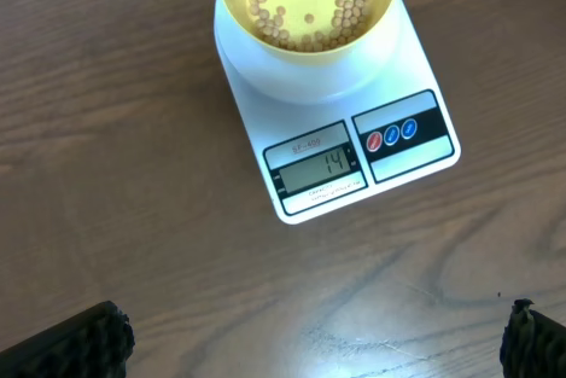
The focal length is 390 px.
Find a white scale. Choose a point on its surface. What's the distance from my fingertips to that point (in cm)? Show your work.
Where the fingertips would meet: pixel (316, 332), depth ≈ 9.5 cm
White scale: pixel (348, 121), depth ≈ 30.4 cm
Ahead = object depth - fingertip depth = 30.4 - 9.5 = 20.9 cm
Right of the fingertips ≈ 2.3 cm
Down from the fingertips ≈ -8.9 cm
Total distance = sqrt(ahead^2 + right^2 + down^2) = sqrt(20.9^2 + 2.3^2 + (-8.9)^2) = 22.8 cm
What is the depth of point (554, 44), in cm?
33.1
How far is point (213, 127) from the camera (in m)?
0.327
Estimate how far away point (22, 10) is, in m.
0.340
